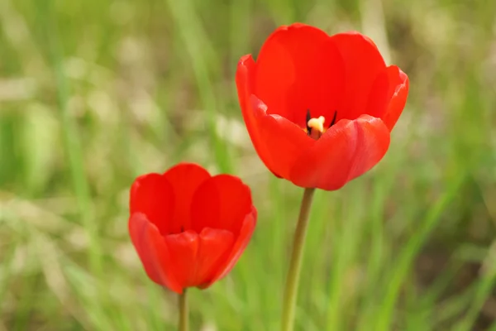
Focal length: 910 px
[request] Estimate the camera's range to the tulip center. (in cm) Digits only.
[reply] 36.9
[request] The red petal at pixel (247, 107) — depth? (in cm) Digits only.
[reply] 33.5
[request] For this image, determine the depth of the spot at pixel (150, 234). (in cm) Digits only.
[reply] 33.6
